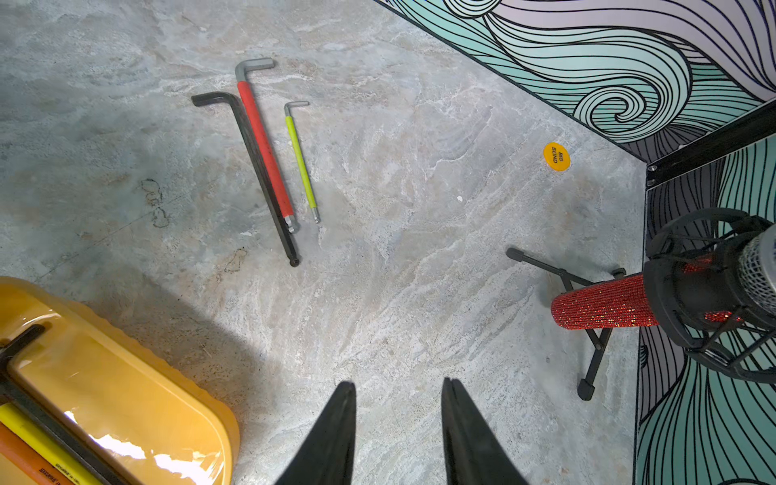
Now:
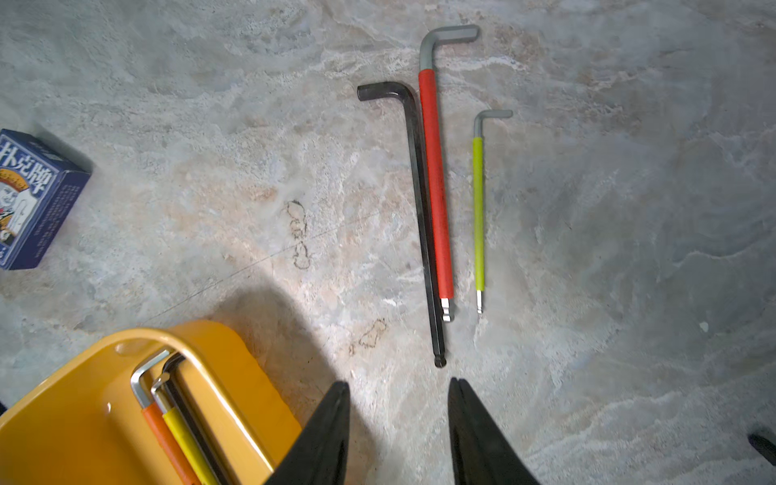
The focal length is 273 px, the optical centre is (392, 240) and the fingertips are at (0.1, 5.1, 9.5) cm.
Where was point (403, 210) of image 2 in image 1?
[244, 170]
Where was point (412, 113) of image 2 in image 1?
[238, 110]
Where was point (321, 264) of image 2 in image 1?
[180, 219]
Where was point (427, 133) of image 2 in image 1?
[251, 119]
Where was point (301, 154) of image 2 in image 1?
[150, 146]
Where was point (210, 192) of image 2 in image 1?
[59, 186]
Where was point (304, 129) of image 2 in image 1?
[150, 130]
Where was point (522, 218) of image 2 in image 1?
[332, 160]
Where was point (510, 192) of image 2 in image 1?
[320, 146]
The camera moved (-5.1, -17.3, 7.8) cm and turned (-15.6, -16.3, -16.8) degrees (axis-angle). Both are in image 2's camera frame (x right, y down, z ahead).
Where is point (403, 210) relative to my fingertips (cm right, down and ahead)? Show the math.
Same point in image 1: (244, 170)
Lens distortion: small
With the camera's turn undone = (244, 170) rotated by (15.6, 16.3, 16.8) degrees = (358, 63)
Parallax in y = 63 − 210 = -147 px
Pixels from centre = 63 − 240 = -177 px
Depth = (focal length × move down − pixels from centre × move ahead) / parallax = (273 × (-17.3) − (-177) × 7.8) / (-147) = (-4722.9 − (-1380.6)) / (-147) = -3342.3 / (-147) = 22.7 cm
Right of the camera ≈ 0.9 cm
Down from the camera ≈ -2.3 cm
Offset = (right, down, depth) − fingertips = (0.9, -2.3, 22.7) − (0.1, 5.1, 9.5) = (0.8, -7.4, 13.2) cm
If I closed now, would that point be between the fingertips? no
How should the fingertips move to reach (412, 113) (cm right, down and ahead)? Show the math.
Same point in image 1: (238, 110)
Lens distortion: small
With the camera's turn undone = (238, 110) rotated by (15.6, 16.3, 16.8) degrees = (365, -11)
Parallax in y = -11 − 113 = -124 px
Pixels from centre = -11 − 240 = -251 px
Depth = (focal length × move down − pixels from centre × move ahead) / parallax = (273 × (-17.3) − (-251) × 7.8) / (-124) = (-4722.9 − (-1957.8)) / (-124) = -2765.1 / (-124) = 22.3 cm
Right of the camera ≈ 1.6 cm
Down from the camera ≈ -9.7 cm
Offset = (right, down, depth) − fingertips = (1.6, -9.7, 22.3) − (0.1, 5.1, 9.5) = (1.5, -14.8, 12.8) cm
If I closed now, would that point be between the fingertips? no
